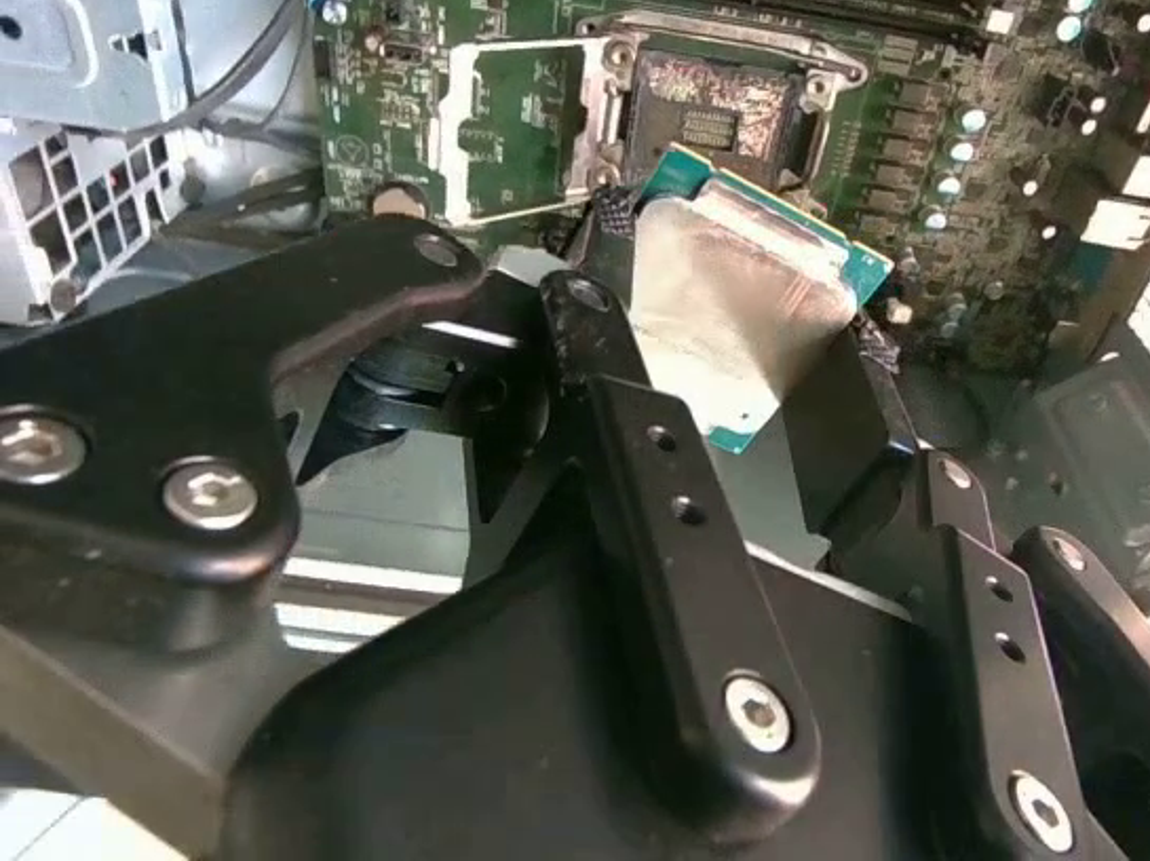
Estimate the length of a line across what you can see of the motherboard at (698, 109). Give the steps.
True size ≈ 28.1 cm
Opposite edges: (323, 109), (1110, 109)
Apparent size = 1110 - 323 = 787 px
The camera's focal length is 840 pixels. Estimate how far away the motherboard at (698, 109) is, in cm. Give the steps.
Distance from the camera = focal length · true size / apparent size = 840 · 28.1 / 787 = 30.0 cm
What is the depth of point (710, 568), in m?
0.072
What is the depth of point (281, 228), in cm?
35.5
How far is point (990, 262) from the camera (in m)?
0.338
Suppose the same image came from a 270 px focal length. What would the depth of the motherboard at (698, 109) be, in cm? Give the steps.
Distance from the camera = focal length · true size / apparent size = 270 · 28.1 / 787 = 9.6 cm
